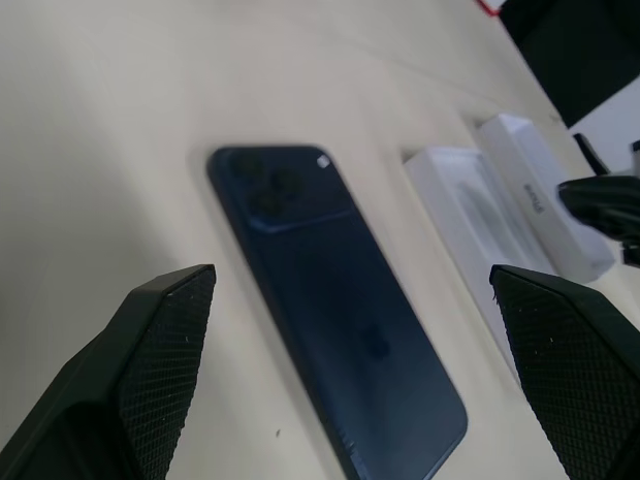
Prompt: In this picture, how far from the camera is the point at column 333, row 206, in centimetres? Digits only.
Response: 20.1

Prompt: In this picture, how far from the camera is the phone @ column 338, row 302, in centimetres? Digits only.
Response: 17.4

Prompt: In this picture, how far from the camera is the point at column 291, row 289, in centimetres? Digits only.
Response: 16.1

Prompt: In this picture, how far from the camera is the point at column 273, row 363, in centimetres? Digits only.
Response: 14.8

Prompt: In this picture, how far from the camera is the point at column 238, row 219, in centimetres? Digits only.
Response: 16.1

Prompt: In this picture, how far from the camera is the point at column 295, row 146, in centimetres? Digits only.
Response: 20.3

